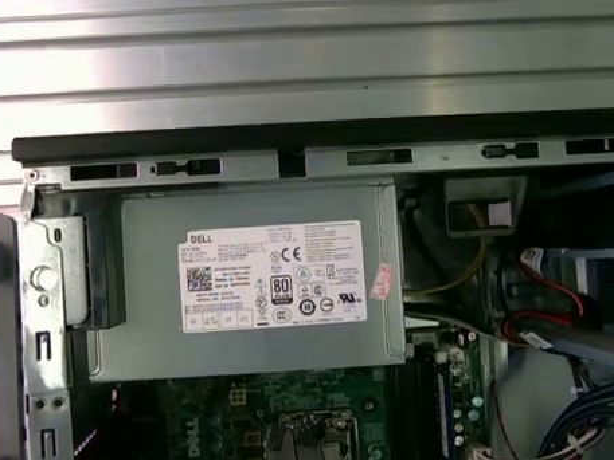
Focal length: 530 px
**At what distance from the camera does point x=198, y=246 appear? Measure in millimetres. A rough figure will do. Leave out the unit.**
220

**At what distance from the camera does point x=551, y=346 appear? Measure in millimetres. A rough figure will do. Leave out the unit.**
311

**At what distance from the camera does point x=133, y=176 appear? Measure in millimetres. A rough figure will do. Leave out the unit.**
210

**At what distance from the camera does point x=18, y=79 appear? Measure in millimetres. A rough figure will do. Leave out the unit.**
366

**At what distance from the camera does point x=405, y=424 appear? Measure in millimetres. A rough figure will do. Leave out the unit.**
363

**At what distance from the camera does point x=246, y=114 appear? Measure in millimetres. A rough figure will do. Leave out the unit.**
383

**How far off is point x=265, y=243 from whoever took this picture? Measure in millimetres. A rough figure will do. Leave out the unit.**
223

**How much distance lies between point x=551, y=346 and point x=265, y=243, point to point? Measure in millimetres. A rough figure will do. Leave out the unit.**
189

